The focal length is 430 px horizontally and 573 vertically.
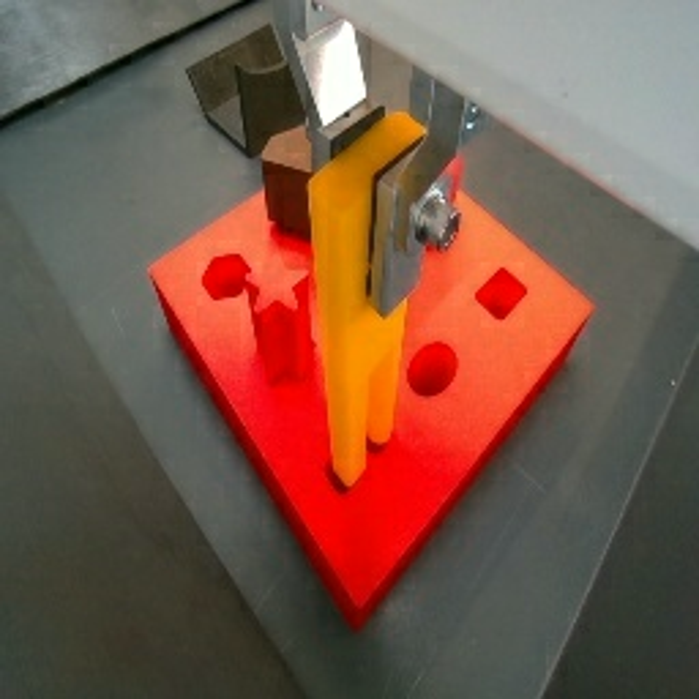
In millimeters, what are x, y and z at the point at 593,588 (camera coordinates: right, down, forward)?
(156, 110, 262)

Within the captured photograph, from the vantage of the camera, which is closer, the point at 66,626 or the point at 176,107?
the point at 66,626

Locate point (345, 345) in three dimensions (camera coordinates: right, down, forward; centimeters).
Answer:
(0.1, -0.2, 15.6)

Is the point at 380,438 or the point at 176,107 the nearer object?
the point at 380,438

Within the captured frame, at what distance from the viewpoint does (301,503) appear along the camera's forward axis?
0.764ft

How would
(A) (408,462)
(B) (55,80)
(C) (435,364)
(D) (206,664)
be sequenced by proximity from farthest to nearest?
(B) (55,80)
(C) (435,364)
(A) (408,462)
(D) (206,664)

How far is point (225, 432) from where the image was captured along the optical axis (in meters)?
0.306

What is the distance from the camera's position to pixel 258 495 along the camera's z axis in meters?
0.285

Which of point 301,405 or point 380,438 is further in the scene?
point 301,405

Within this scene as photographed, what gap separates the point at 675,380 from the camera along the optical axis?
0.333 metres

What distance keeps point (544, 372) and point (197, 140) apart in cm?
39.2

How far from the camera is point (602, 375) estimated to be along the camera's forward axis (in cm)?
33.4

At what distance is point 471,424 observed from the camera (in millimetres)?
256

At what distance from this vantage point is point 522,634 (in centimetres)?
24.9

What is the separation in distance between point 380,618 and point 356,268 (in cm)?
18.1

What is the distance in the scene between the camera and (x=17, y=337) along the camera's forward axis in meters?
0.284

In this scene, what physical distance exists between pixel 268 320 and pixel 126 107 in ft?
1.285

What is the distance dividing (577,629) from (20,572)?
0.956ft

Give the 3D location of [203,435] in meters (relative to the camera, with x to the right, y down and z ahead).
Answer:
(-0.098, 0.045, 0.305)

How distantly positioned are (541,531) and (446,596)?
7.4cm

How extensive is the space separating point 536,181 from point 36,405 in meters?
0.458

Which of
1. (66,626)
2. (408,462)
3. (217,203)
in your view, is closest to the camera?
(66,626)

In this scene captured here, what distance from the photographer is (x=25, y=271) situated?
1.126ft
